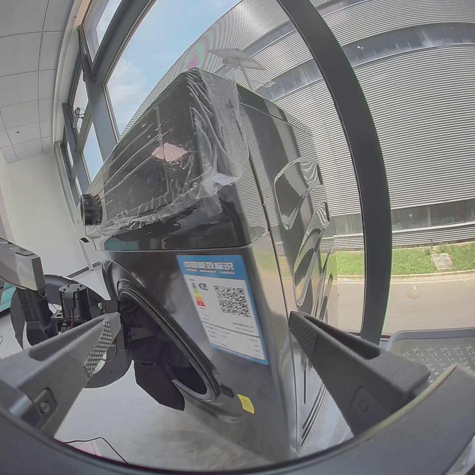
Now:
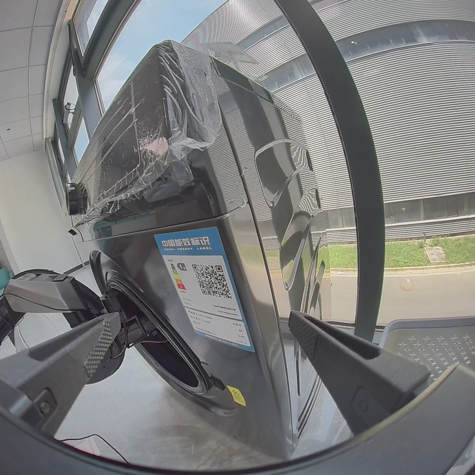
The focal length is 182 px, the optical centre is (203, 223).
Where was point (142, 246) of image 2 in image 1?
[162, 263]
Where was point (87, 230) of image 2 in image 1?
[102, 241]
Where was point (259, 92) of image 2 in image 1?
[274, 112]
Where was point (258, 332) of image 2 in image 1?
[272, 347]
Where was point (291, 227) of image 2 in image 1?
[304, 247]
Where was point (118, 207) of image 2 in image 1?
[140, 226]
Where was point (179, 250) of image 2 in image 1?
[201, 272]
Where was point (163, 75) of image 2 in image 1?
[193, 107]
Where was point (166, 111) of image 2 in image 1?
[197, 146]
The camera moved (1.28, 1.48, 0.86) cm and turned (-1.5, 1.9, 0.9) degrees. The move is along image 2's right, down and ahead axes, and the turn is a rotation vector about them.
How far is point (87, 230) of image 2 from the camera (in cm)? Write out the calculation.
Same point in image 1: (102, 241)
Lens distortion: too large to triangulate
Depth ≈ 30.3 cm
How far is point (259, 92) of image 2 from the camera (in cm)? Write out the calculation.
Same point in image 1: (274, 112)
Lens distortion: too large to triangulate
Depth ≈ 17.5 cm
